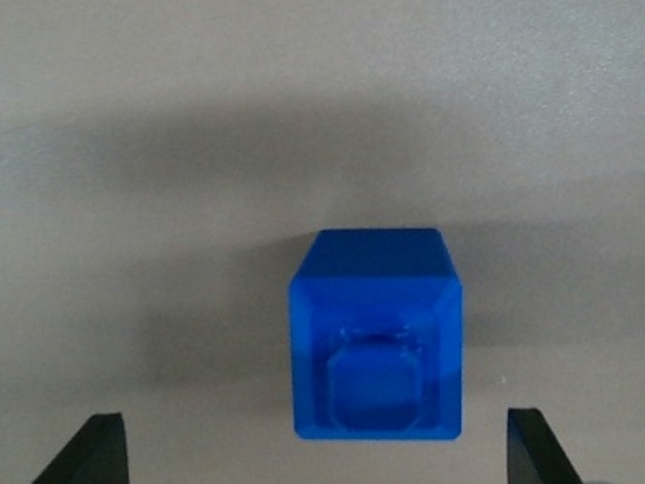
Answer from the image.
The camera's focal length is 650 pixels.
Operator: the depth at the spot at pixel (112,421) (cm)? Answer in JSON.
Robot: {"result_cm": 13.8}
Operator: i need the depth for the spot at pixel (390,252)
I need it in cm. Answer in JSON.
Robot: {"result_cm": 19.8}
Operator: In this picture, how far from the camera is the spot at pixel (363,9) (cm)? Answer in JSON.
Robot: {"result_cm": 22.4}
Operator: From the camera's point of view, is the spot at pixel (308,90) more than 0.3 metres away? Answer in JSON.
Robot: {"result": false}
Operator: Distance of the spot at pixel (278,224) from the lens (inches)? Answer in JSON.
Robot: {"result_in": 9.6}
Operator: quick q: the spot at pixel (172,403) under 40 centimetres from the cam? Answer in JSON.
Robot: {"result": true}
